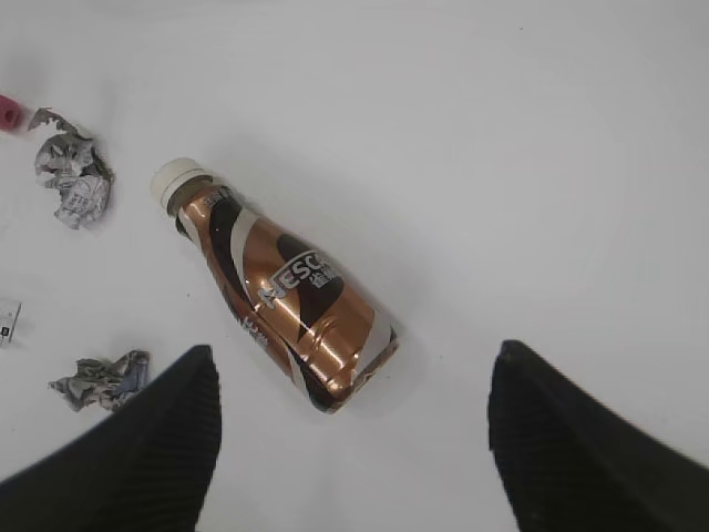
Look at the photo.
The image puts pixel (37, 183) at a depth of 14.0 inches.
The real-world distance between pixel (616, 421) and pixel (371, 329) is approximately 7.5 inches.
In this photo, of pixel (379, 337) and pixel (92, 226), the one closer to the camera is pixel (379, 337).
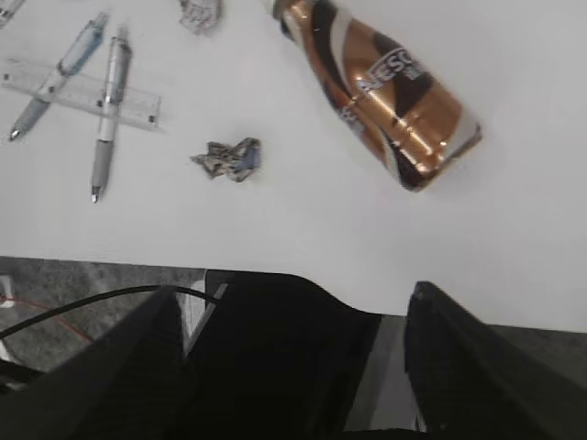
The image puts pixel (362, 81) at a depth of 10.1 inches.
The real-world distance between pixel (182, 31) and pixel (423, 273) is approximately 10.1 inches.
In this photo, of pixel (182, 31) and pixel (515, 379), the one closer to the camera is pixel (515, 379).
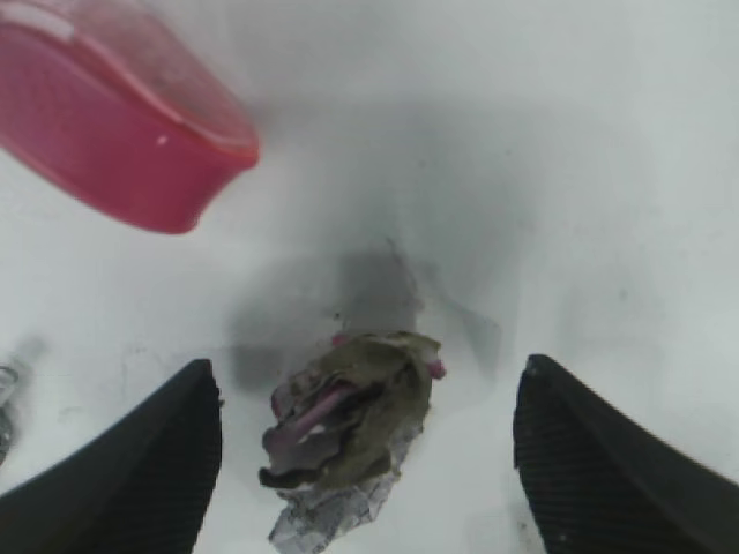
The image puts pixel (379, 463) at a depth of 3.8 inches.
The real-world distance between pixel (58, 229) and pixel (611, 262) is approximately 4.5 inches.
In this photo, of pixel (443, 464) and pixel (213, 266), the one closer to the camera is pixel (213, 266).
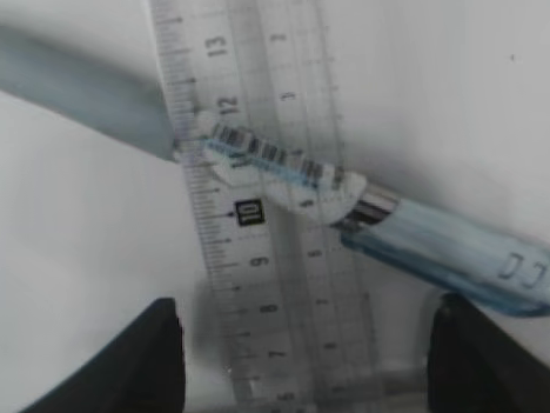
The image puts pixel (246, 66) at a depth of 4.1 inches.
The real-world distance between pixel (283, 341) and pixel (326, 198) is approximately 1.2 inches.
